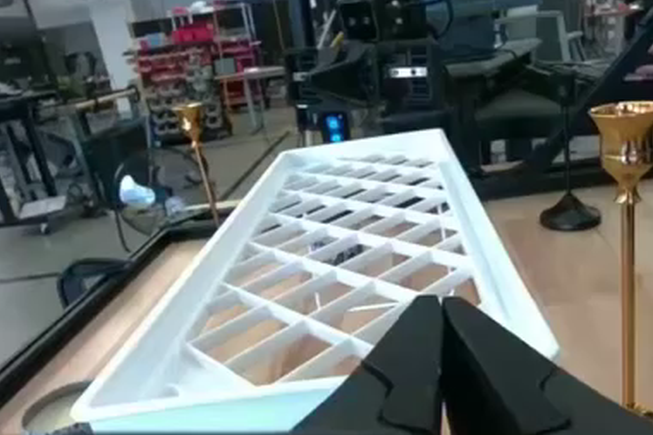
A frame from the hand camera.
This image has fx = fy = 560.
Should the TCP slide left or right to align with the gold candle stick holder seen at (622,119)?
My answer: right.

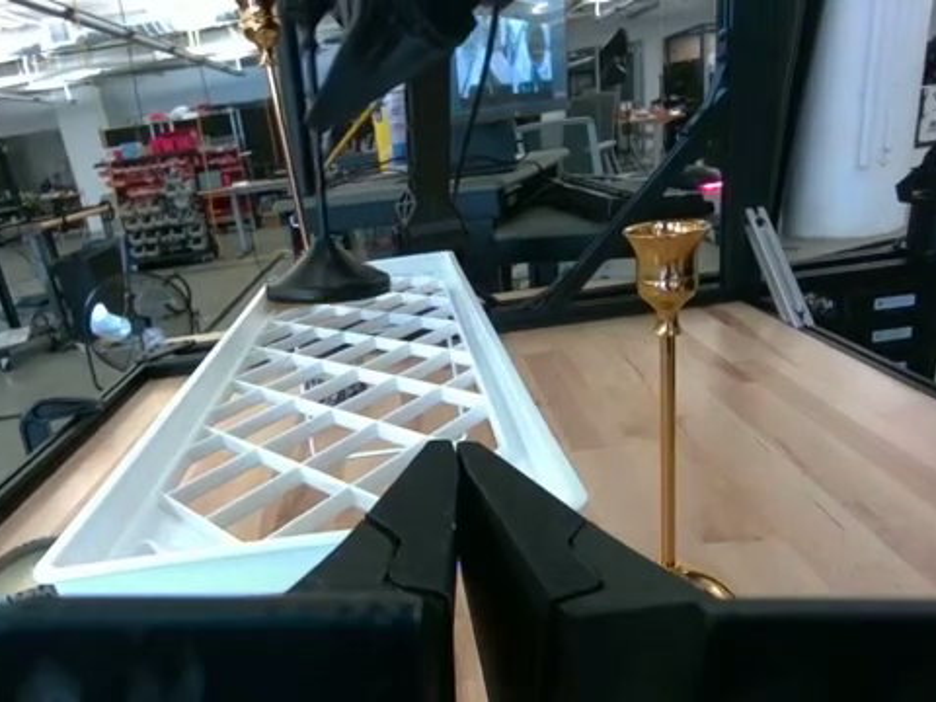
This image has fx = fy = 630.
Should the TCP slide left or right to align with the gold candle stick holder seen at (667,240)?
My answer: right.

